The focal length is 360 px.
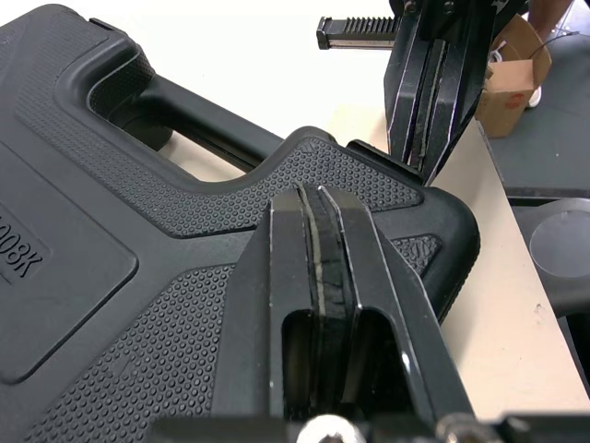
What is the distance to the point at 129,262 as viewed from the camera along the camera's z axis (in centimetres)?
11.1

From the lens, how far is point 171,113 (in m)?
0.18

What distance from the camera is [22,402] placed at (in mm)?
94

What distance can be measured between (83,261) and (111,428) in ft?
0.17

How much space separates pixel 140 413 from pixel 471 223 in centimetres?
10.6

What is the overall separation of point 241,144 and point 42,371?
0.344 feet

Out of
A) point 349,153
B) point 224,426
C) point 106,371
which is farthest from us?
point 349,153

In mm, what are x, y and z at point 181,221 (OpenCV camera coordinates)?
(-37, 0, 118)

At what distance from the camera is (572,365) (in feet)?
0.42

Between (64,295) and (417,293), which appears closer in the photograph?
(417,293)

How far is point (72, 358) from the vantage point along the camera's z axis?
0.10 metres

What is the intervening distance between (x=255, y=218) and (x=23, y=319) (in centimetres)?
7.4

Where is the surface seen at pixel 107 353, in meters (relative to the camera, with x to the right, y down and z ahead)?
(-0.051, 0.036, 0.098)

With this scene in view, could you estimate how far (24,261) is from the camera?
0.378 feet

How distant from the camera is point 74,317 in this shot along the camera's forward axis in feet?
0.34

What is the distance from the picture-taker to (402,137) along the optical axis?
11.9 centimetres

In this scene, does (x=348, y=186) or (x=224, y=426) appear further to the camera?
(x=348, y=186)

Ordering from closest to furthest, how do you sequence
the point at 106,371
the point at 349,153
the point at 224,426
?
the point at 224,426, the point at 106,371, the point at 349,153

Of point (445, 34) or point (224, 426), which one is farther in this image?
point (445, 34)

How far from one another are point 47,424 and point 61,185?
0.08 m

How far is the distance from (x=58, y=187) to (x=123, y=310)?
0.192 feet

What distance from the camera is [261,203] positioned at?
0.12 m

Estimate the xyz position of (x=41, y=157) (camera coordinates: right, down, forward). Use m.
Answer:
(-0.098, -0.025, 0.138)
